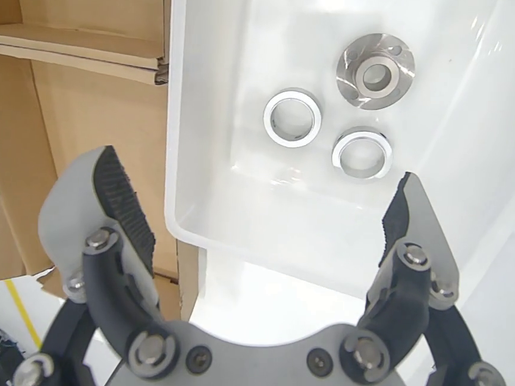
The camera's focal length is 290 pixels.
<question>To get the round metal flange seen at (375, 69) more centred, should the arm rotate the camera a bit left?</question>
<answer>No.</answer>
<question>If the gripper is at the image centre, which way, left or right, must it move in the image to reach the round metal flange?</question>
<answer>Right.</answer>
